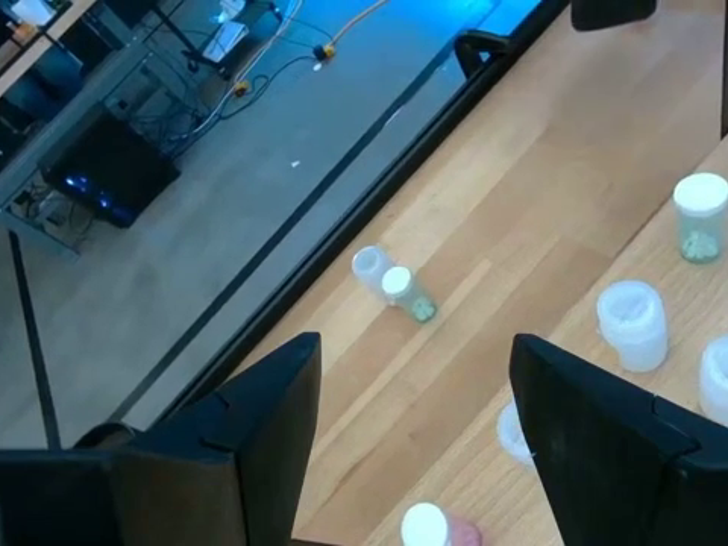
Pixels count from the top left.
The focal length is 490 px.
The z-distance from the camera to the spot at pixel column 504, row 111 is 2 ft.
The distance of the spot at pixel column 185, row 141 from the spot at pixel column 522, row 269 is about 10 ft.
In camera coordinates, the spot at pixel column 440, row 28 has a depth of 7 ft.
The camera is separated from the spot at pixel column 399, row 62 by 7 ft.
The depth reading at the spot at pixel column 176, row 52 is 11 ft.
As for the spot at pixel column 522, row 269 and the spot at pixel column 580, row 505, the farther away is the spot at pixel column 522, row 269.
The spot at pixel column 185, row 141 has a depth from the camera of 10 ft.
